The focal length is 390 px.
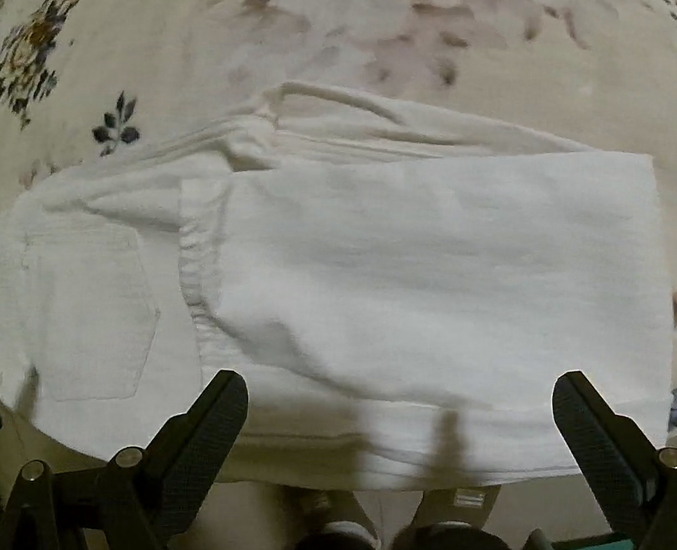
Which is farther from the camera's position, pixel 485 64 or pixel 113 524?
pixel 485 64

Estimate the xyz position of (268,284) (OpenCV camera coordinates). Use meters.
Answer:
(-0.040, 0.006, 0.221)

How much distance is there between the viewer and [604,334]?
0.200 metres

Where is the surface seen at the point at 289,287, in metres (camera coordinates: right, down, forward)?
(-0.028, 0.007, 0.221)

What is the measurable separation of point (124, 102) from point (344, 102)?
195 millimetres

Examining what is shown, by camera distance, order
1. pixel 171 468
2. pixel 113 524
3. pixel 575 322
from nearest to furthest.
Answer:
1. pixel 113 524
2. pixel 171 468
3. pixel 575 322

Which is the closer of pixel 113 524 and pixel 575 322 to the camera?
pixel 113 524

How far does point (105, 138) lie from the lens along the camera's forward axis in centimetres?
27.7

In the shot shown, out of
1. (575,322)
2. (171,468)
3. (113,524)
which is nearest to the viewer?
(113,524)

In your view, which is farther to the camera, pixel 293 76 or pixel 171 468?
pixel 293 76

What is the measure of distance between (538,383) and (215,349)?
7.76 inches

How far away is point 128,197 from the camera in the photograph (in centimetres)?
26.3

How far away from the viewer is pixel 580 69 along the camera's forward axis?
8.59 inches

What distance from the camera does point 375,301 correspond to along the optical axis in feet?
0.712

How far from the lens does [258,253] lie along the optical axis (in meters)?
0.222

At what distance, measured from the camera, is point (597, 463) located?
0.071 meters

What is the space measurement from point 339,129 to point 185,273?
0.430 ft

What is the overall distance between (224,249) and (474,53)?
0.692ft

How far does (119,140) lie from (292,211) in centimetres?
18.1

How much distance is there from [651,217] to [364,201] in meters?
0.195

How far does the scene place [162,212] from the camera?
257mm

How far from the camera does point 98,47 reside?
28.9 centimetres

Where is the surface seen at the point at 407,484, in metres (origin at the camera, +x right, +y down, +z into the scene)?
(0.039, 0.132, 0.220)
